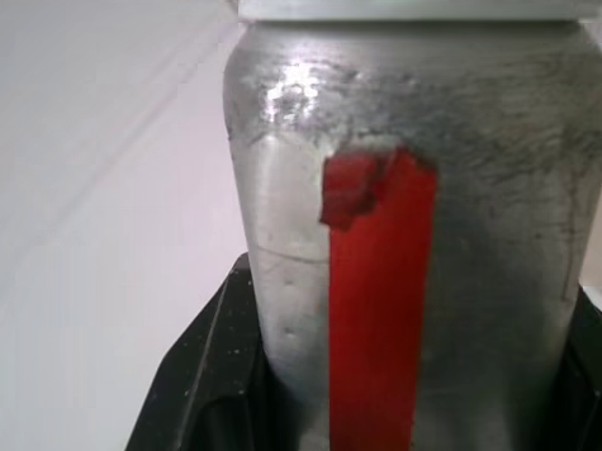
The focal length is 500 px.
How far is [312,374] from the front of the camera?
0.201ft

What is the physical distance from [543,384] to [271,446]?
3.8cm

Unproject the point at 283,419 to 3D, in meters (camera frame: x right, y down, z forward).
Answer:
(-0.002, 0.027, 0.068)

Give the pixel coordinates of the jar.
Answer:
(416, 251)

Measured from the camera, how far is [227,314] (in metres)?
0.072

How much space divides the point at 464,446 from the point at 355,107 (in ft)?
0.148

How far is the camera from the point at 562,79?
0.053 m

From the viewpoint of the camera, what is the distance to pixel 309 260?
5.6 cm

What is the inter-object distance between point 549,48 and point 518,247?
23mm

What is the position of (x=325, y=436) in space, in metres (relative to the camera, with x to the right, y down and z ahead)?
(0.003, 0.028, 0.064)

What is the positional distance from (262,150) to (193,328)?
0.029 meters

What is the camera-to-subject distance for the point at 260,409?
63mm

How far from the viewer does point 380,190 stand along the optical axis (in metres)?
0.054

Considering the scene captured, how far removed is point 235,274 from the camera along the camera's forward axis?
0.266 ft

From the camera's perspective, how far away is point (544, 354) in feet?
0.195
